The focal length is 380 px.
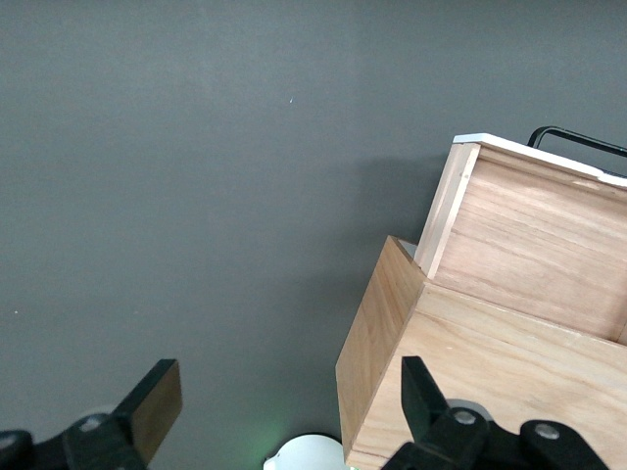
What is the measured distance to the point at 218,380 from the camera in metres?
0.684

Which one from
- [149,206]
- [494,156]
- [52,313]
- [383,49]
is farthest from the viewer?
[52,313]

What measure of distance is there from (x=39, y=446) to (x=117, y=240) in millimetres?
565

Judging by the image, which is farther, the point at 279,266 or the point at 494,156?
the point at 279,266

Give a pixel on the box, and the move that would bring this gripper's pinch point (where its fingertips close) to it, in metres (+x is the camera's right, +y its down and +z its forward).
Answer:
(490, 382), offset (0.212, 0.104, 0.274)

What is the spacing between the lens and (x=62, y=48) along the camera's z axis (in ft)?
1.749

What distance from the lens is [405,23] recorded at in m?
0.526

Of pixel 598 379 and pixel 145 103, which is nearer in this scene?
pixel 598 379

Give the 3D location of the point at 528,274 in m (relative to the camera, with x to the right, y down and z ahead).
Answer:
(0.284, 0.048, 0.506)

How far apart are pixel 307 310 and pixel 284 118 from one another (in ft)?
1.028

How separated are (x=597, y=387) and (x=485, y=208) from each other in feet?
0.802

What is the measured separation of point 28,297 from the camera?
0.639 meters

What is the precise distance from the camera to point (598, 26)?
52.7 cm

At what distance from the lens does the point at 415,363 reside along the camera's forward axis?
14.2 cm

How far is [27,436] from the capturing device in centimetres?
10.3

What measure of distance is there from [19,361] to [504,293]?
815mm

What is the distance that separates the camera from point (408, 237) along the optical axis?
2.006 ft

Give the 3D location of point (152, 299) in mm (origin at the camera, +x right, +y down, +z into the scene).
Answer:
(-278, 102, 640)

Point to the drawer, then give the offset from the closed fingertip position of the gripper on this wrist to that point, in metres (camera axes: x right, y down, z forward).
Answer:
(529, 235), offset (0.288, -0.067, 0.328)
